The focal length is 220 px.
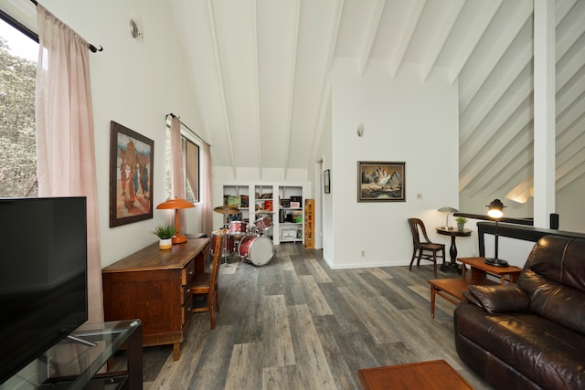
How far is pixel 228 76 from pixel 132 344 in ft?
13.7

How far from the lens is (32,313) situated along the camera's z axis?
0.91 metres

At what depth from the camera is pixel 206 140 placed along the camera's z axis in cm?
488

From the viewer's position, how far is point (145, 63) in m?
2.52

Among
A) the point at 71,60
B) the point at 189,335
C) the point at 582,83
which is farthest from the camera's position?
the point at 582,83

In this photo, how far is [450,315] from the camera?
247 centimetres

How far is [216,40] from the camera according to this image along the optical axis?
3389 millimetres

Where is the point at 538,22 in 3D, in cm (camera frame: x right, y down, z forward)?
(326, -229, 287)

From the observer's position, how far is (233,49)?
3.71 m

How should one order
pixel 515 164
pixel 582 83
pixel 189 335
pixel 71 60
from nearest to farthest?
pixel 71 60 → pixel 189 335 → pixel 582 83 → pixel 515 164

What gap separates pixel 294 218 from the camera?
602 cm

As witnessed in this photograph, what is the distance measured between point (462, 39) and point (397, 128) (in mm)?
1698

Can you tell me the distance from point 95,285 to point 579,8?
6.69 meters

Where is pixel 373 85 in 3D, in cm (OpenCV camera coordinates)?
(153, -207, 408)

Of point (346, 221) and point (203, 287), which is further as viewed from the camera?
point (346, 221)

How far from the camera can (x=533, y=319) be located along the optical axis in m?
1.58

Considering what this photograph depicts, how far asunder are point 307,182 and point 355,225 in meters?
2.27

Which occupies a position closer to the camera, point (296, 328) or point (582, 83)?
point (296, 328)

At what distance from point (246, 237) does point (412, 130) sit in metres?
3.83

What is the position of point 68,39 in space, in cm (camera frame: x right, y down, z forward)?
(-153, -106, 147)

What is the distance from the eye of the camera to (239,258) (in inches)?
187

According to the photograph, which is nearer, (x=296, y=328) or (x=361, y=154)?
(x=296, y=328)

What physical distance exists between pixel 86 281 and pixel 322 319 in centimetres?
213
